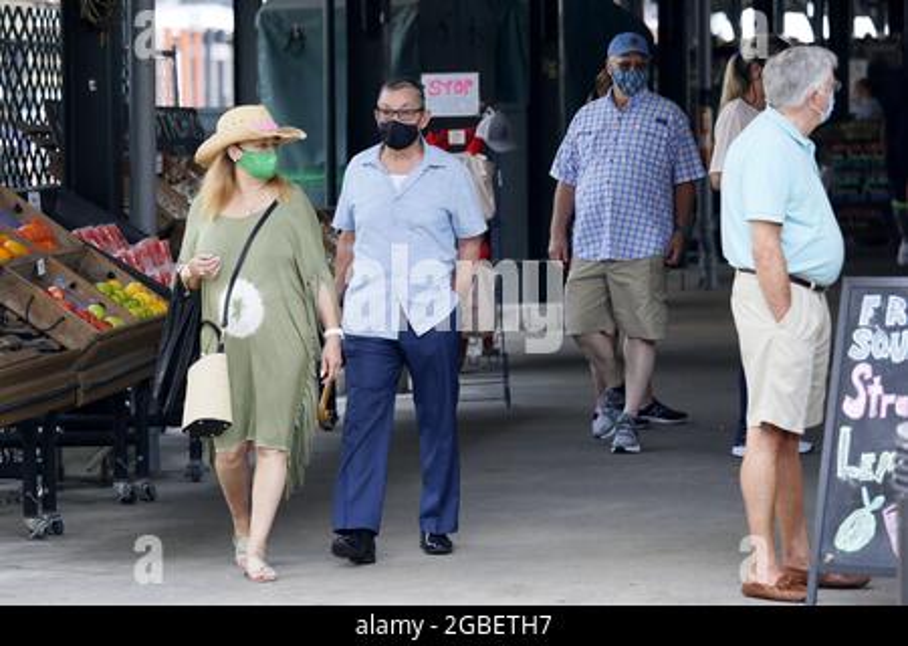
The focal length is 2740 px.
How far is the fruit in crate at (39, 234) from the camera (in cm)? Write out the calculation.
Edges: (22, 224), (56, 247)
Physical span ≈ 18.1 cm
Span in pixels = √((56 - 22)² + (247 - 224)²) = 41 px
Distance = focal length × physical span / span in pixels = 2740 × 18.1 / 41 = 1209.6 cm
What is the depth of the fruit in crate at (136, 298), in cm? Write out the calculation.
Edges: (107, 278), (159, 316)
Physical span ≈ 28.1 cm
Span in pixels = √((159 - 107)² + (316 - 278)²) = 64 px
Distance = focal length × physical span / span in pixels = 2740 × 28.1 / 64 = 1203.0 cm
